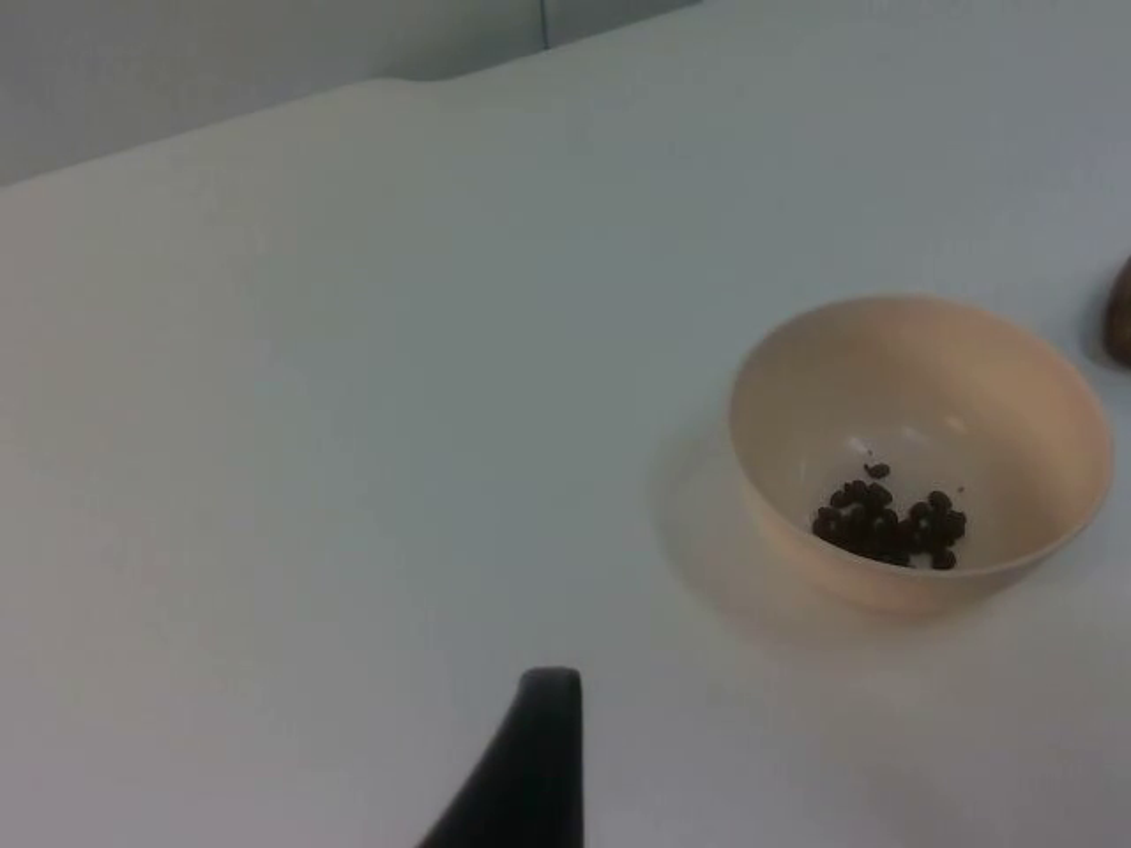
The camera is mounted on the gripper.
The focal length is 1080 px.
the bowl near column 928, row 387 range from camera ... 19 inches
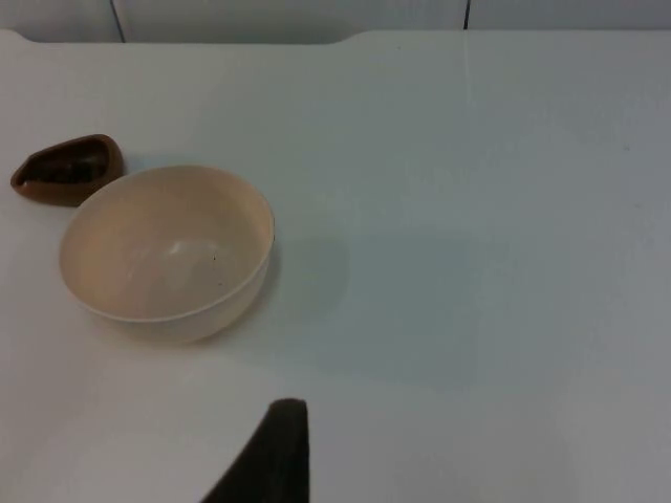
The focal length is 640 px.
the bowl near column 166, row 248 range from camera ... 20 inches
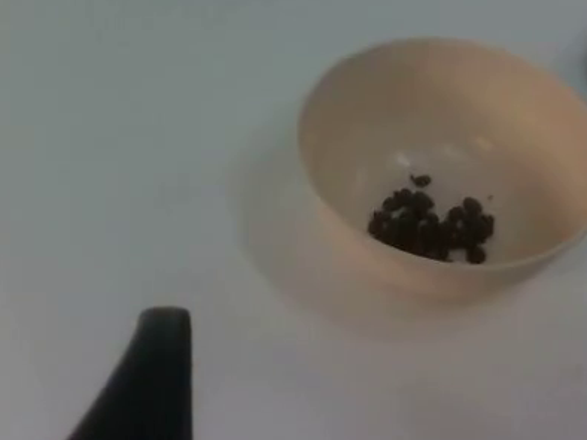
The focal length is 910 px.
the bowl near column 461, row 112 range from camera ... 20 inches
